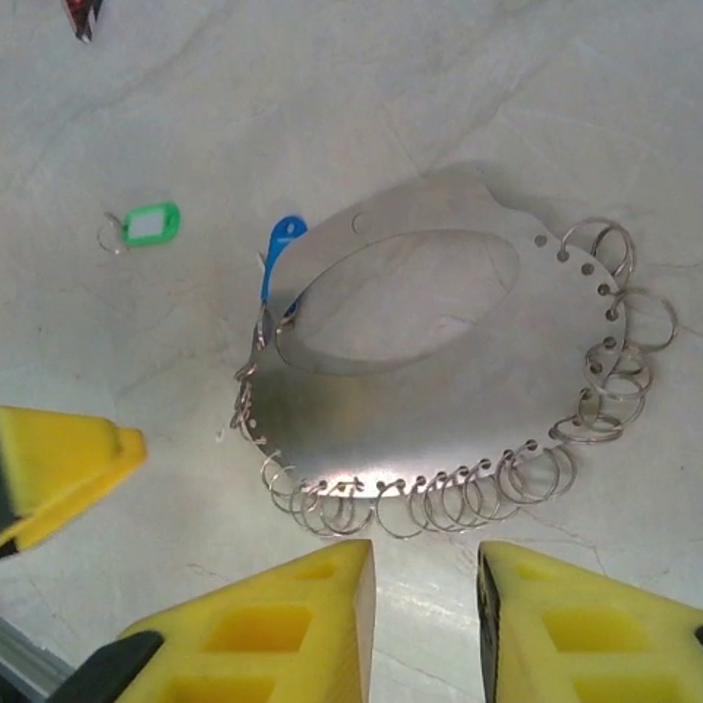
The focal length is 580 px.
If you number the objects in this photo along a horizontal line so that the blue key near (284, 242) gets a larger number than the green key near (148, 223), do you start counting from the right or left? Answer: left
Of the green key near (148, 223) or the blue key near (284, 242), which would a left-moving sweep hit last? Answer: the green key
